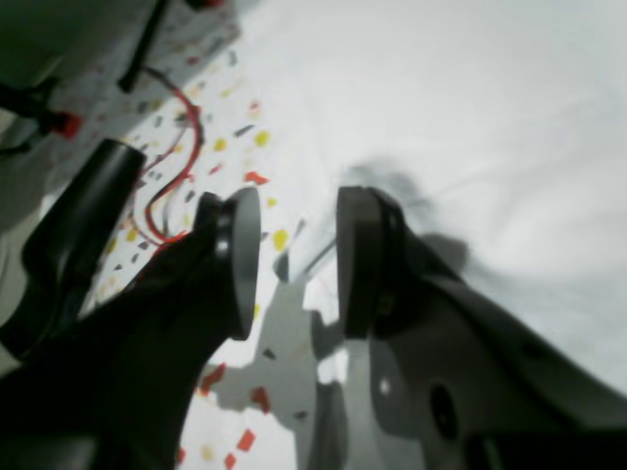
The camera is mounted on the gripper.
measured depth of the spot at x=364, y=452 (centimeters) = 13.3
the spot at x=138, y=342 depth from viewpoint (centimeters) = 6.3
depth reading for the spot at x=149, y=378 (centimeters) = 6.6
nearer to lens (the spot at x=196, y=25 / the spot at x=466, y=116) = spot at x=466, y=116
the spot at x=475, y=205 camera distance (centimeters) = 13.8
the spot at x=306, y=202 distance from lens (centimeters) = 18.5
